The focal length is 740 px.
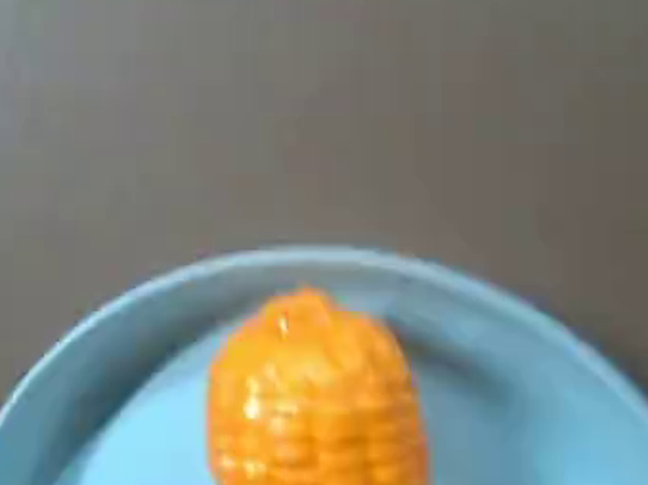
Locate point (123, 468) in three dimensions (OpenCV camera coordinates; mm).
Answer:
(-51, 58, 183)

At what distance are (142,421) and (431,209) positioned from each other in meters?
0.09

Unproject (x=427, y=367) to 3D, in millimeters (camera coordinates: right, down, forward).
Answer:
(24, 29, 170)

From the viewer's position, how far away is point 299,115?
0.584 feet

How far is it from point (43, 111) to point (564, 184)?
12.8 cm

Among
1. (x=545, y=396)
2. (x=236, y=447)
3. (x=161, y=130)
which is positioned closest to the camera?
(x=236, y=447)

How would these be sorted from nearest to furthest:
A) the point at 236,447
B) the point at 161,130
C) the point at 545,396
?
the point at 236,447, the point at 545,396, the point at 161,130

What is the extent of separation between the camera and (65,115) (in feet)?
0.61

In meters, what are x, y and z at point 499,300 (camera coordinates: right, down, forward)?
(0.038, 0.013, 0.158)

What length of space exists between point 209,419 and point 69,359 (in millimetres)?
47

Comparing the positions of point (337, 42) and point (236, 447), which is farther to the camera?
point (337, 42)

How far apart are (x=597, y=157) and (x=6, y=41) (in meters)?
0.15

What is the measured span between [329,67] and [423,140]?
0.03 m

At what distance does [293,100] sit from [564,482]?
109 millimetres

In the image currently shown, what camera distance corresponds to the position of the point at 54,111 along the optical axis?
0.19m

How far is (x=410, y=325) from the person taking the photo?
16.7 centimetres

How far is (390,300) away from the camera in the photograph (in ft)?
0.54

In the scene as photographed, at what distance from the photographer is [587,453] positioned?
16.2 cm

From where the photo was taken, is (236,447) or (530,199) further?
(530,199)

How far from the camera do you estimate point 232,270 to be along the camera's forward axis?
0.17 m

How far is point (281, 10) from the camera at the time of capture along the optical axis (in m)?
0.18

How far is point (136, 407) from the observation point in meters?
0.18

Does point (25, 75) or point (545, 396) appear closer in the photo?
point (545, 396)
